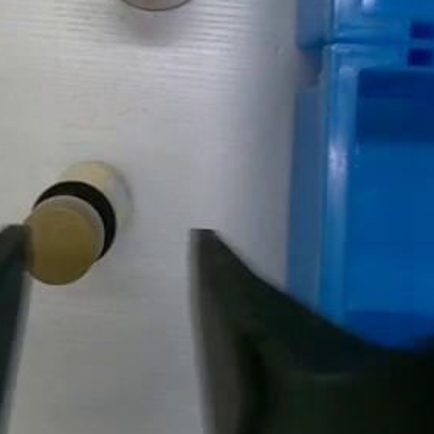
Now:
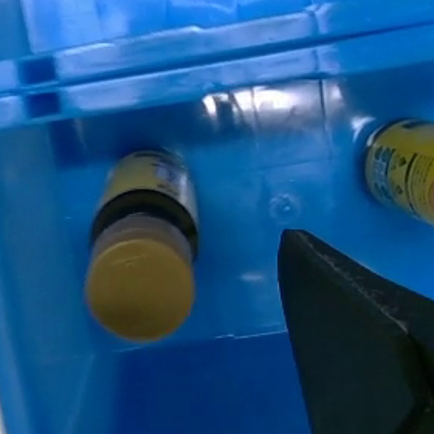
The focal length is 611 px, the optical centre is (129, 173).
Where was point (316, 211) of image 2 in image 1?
out of view
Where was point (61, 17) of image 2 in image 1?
hidden
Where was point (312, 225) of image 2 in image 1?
out of view
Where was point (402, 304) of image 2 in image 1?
on the gripper
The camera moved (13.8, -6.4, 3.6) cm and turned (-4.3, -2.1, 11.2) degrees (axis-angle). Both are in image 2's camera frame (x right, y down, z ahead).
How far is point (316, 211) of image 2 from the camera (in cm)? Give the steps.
Match in image 1: out of view, so can't triangulate
Estimated depth ~ 30.3 cm
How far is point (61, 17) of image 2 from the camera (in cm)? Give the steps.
Match in image 1: hidden, so can't triangulate
Estimated depth ~ 29.7 cm
